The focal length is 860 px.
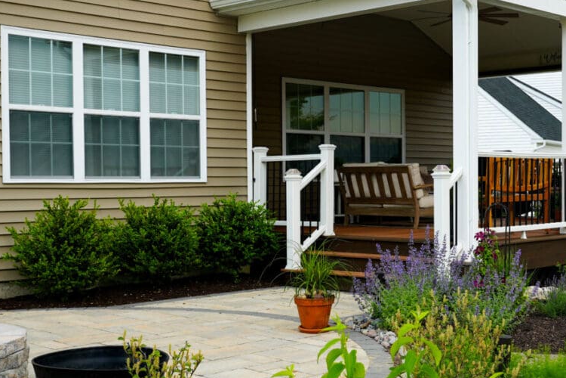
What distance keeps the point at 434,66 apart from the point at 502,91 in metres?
9.72

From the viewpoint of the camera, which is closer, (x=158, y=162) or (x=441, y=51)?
(x=158, y=162)

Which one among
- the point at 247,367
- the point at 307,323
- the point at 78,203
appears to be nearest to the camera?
the point at 247,367

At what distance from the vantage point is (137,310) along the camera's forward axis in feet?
26.4

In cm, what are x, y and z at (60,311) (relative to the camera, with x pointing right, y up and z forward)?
(-199, -111, 813)

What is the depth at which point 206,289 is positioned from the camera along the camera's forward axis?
370 inches

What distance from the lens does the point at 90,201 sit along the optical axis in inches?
367

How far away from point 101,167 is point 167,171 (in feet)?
2.64

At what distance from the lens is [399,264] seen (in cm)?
649

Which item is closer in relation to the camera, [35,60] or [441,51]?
[35,60]

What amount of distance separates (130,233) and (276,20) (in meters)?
2.96

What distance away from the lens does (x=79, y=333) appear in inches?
269

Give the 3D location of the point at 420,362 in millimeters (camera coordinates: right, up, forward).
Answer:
(408, -515, 2507)

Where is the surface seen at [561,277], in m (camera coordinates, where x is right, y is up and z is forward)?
(2.66, -0.84, 7.93)

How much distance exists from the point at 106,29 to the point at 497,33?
6.14 m

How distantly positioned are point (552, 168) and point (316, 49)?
416cm

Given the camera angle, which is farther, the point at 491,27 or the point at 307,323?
the point at 491,27

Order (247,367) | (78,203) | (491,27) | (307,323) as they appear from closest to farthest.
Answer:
(247,367) → (307,323) → (78,203) → (491,27)

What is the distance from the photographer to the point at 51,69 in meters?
9.16

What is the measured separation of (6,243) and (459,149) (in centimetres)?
454

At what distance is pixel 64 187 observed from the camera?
9.17m

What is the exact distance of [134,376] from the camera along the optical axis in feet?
10.6

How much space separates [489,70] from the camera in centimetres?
1477
